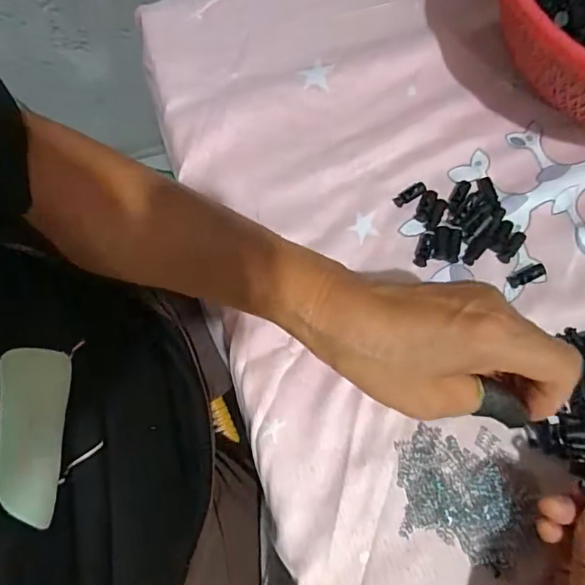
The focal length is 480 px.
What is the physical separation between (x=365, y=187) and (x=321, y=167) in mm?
38

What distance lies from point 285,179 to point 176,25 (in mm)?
190

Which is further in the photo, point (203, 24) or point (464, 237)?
point (203, 24)

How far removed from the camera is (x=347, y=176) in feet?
1.213

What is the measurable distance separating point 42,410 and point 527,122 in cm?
39.2

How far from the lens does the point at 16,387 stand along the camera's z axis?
0.210 m

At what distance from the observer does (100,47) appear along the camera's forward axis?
747 mm

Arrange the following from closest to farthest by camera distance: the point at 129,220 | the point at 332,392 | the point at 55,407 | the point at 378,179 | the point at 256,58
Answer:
the point at 55,407 → the point at 129,220 → the point at 332,392 → the point at 378,179 → the point at 256,58

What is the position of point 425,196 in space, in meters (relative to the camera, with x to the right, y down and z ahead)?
(0.099, -0.071, 0.359)

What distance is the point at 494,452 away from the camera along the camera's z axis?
11.87 inches

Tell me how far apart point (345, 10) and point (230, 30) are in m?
0.102

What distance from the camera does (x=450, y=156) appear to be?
374 millimetres

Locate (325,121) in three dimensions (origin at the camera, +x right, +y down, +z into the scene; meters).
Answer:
(0.027, -0.137, 0.386)

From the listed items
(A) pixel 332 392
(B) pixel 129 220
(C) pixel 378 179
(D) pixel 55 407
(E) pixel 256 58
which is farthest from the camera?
(E) pixel 256 58

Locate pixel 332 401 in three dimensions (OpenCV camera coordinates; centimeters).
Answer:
(2.6, 7.1, 31.5)

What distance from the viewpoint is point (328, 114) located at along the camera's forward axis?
38.7 centimetres

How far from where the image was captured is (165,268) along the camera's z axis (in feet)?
0.929

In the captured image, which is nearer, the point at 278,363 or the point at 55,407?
the point at 55,407

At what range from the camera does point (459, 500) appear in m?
0.291

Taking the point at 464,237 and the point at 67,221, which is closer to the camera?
the point at 67,221

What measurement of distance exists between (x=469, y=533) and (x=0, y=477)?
250 millimetres

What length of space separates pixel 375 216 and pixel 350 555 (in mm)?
227

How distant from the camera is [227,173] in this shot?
0.374m
